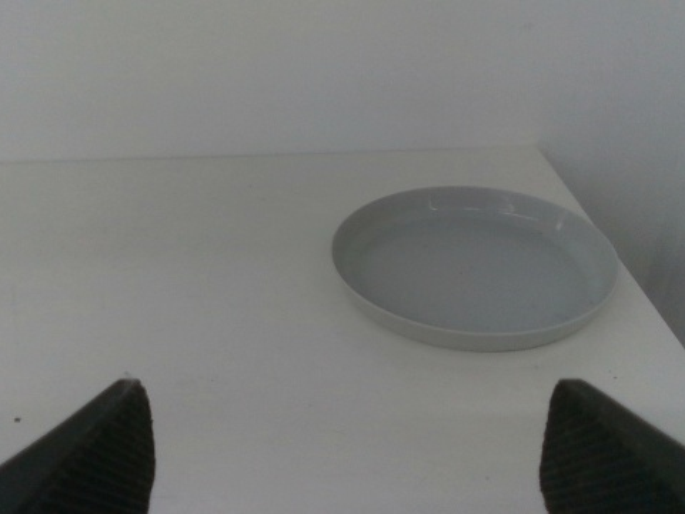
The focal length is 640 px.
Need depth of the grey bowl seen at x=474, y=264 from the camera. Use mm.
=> Approximately 448 mm.
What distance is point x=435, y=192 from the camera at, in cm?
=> 50.7 cm.
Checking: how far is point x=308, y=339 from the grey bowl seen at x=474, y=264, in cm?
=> 13.4 cm
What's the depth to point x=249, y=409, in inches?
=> Estimated at 13.3 in.
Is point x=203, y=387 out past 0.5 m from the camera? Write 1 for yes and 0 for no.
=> 0
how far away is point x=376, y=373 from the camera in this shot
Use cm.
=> The camera is 36.2 cm from point x=376, y=373.
